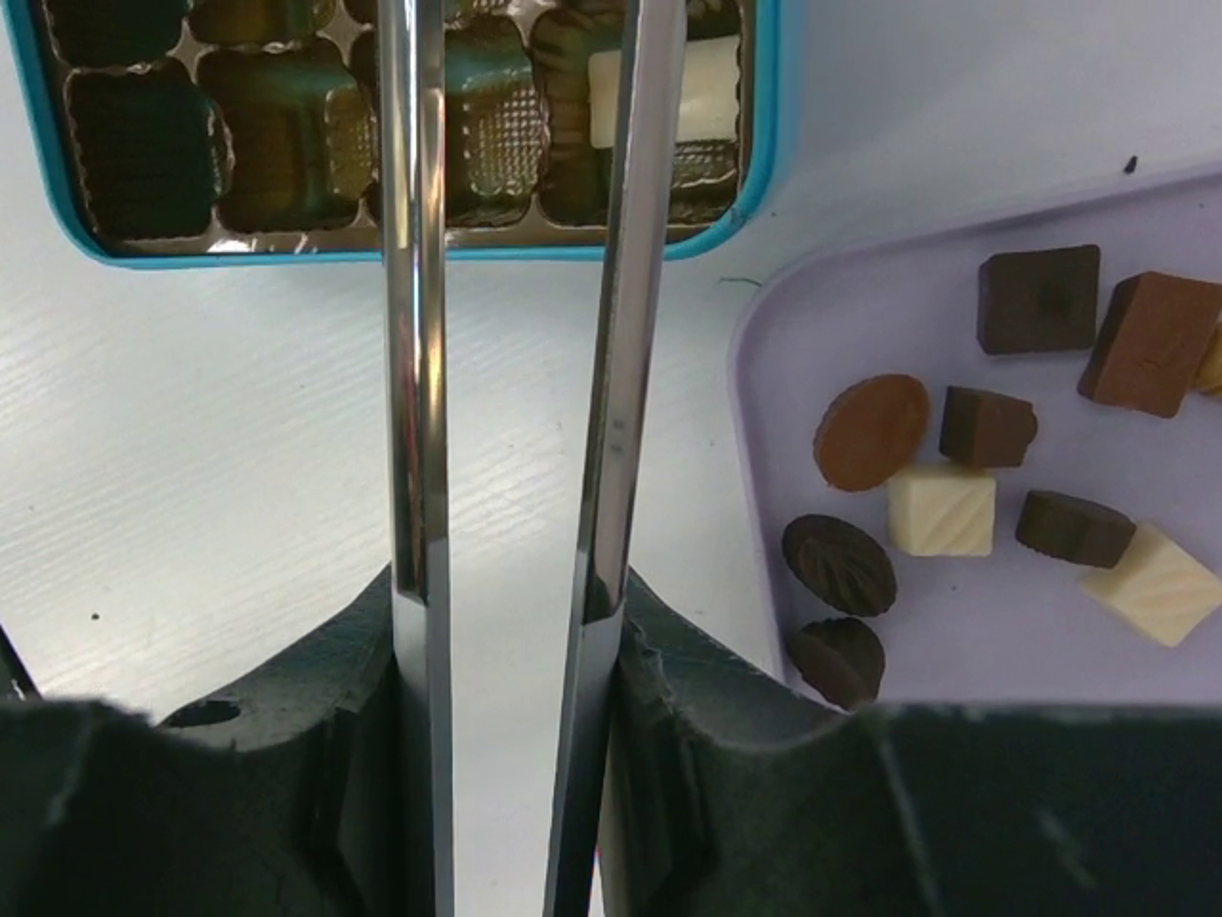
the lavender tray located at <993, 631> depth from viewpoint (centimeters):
25
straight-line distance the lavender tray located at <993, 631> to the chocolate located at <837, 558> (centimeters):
6
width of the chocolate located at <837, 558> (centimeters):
2
